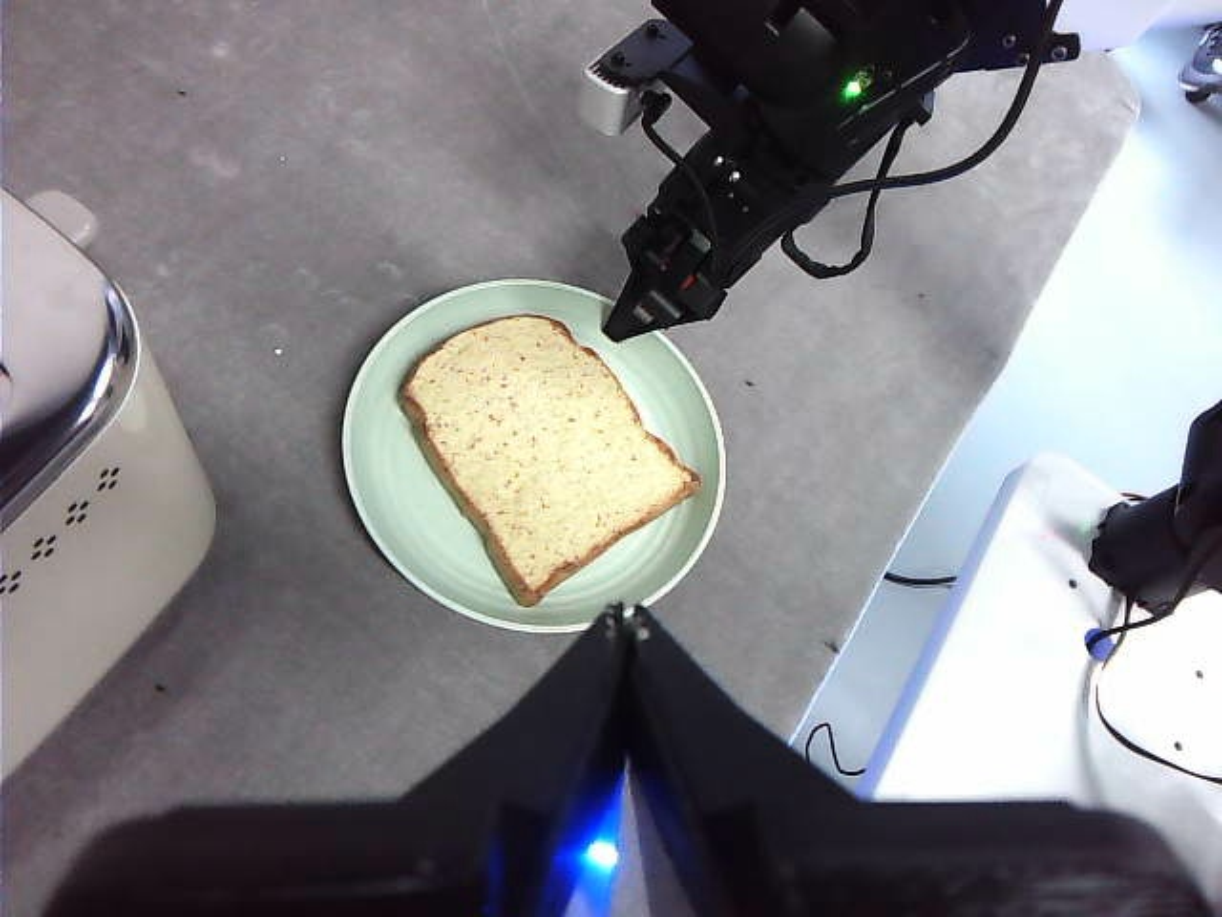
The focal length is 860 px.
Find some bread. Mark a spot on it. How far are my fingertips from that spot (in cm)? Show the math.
Where the fingertips would meet: pixel (624, 635), depth ≈ 13.3 cm
Bread: pixel (531, 434), depth ≈ 46.0 cm
Forward = object depth − fingertip depth = 46.0 − 13.3 = 32.7 cm
Right of the fingertips ≈ -5.0 cm
Down from the fingertips ≈ -4.0 cm
Total distance = √(forward² + right² + down²) = √(32.7² + (-5.0)² + (-4.0)²) = 33.3 cm
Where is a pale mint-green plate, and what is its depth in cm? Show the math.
Position in the image: (417, 526)
Opposite edges: (370, 352), (694, 561)
Size in the image = √((694 − 370)² + (561 − 352)²) = 386 px
Physical size ≈ 20.4 cm
Distance from the camera = focal length × physical size ÷ size in the image = 860 × 20.4 ÷ 386 = 45.5 cm
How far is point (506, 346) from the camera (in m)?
0.478
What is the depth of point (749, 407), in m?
0.519
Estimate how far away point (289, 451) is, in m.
0.438
